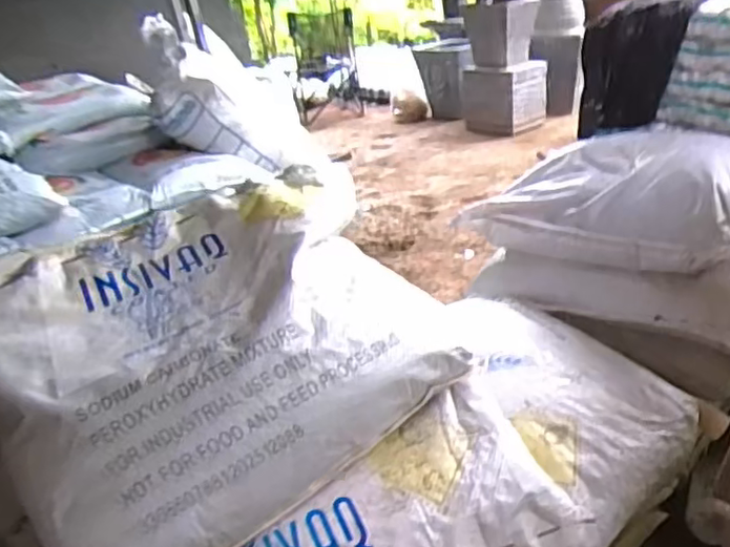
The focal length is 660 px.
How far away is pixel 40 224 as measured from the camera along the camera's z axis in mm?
1882

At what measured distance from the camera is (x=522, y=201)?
3.464 feet

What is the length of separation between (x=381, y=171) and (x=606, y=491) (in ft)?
7.79

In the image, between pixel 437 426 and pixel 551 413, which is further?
pixel 551 413

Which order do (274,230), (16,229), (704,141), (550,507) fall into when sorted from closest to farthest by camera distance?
(550,507) → (274,230) → (704,141) → (16,229)

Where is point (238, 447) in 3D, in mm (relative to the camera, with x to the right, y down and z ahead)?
(-100, 143, 544)

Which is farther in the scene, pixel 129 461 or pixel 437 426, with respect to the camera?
pixel 437 426

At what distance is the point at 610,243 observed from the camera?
0.94 metres

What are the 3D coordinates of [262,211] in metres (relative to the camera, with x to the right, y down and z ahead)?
(-0.103, -0.062, 0.724)

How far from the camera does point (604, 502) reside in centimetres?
65.4

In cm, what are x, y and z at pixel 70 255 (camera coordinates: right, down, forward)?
(-29.5, -1.4, 73.6)

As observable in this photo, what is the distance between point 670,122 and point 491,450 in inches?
34.02

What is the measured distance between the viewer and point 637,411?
0.74m

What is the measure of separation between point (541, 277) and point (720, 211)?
1.008 ft

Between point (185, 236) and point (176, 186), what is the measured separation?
132.1 centimetres

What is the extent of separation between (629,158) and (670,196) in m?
0.19

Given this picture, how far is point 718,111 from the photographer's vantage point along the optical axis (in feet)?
3.70

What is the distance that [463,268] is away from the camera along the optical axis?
187.3 centimetres

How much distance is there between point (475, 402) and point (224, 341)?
0.27 meters

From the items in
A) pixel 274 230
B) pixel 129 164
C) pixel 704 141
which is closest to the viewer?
pixel 274 230

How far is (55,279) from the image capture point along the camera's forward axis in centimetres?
70.7

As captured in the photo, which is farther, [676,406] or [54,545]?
[676,406]

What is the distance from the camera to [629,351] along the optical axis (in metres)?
0.93
